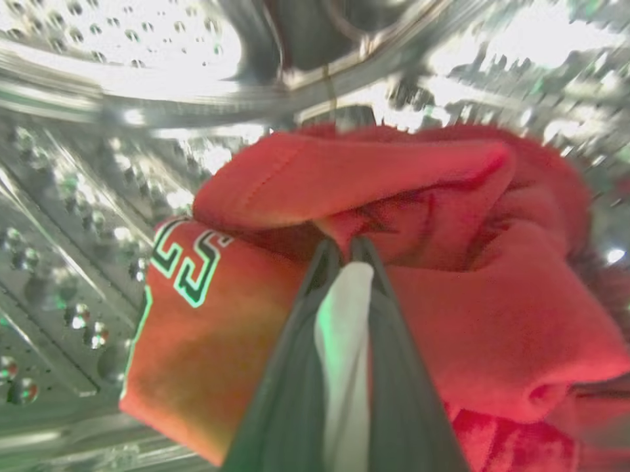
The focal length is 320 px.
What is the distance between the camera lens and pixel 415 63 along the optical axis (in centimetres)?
28.3

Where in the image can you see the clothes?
(493, 295)

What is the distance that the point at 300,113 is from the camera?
315 mm

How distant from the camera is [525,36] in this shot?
0.226 m

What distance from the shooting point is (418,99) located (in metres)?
0.290

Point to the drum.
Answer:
(52, 196)

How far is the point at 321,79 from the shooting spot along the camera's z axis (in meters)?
0.313
